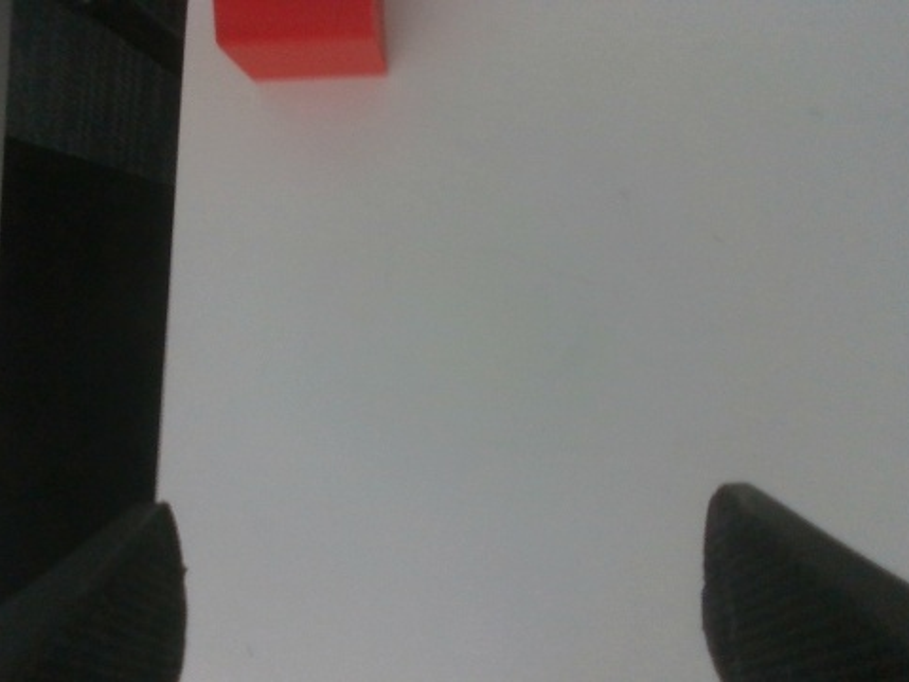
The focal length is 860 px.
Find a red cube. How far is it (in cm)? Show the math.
Position in the image: (290, 38)
Endpoints: (218, 39), (383, 39)
Apparent span = 383 - 218 = 165 px
Physical span ≈ 5.5 cm
Depth = focal length * physical span / apparent span = 860 * 5.5 / 165 = 28.7 cm
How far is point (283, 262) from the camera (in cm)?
33.6
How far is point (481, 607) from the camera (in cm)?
33.7
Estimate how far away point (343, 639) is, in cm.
34.2
